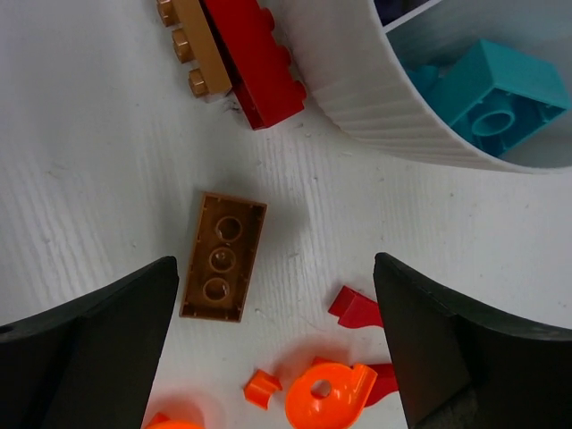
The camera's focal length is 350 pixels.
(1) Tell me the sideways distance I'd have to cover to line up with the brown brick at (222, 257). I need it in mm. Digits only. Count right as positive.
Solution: -28
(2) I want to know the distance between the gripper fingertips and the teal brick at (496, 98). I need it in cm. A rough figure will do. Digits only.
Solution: 10
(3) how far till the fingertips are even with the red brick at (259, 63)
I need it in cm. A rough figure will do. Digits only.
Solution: 6
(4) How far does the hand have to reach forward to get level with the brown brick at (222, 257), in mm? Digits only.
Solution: 18
